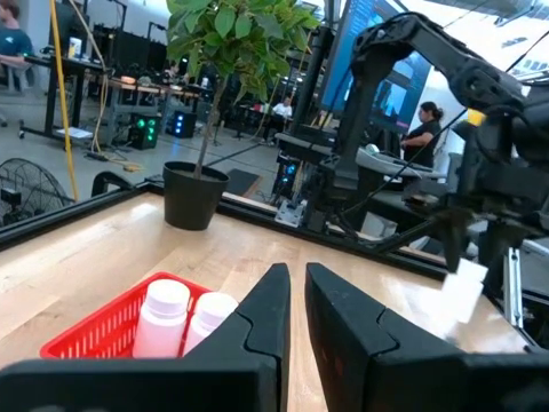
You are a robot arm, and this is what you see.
Between the point at <80, 291> and the point at <243, 112>, the more distant from the lens is the point at <243, 112>.
Of the point at <138, 181> and the point at <187, 118>, the camera is farther from the point at <187, 118>.
Between the point at <361, 159> and the point at <140, 136>, the one lying at greater depth is the point at <140, 136>.
The point at <187, 118> and the point at <310, 380> are 4.89 m apart.
By my estimate, the point at <310, 380> is 0.36 m from the camera.
